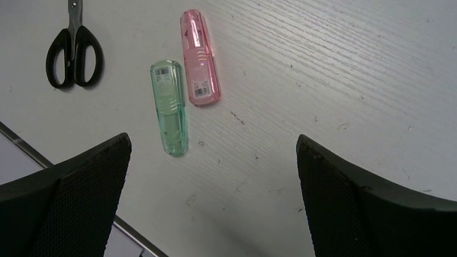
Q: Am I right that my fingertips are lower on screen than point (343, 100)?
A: Yes.
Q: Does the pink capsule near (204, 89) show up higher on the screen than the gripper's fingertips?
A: Yes.
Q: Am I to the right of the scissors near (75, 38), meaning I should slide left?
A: Yes.
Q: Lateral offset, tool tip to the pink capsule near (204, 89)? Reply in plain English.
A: For the pink capsule near (204, 89): 1.2 centimetres to the left.
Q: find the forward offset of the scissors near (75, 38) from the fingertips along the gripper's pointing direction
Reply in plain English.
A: About 15.9 centimetres along the axis.
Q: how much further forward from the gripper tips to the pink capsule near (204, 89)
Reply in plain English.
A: The pink capsule near (204, 89) is 9.0 centimetres ahead.
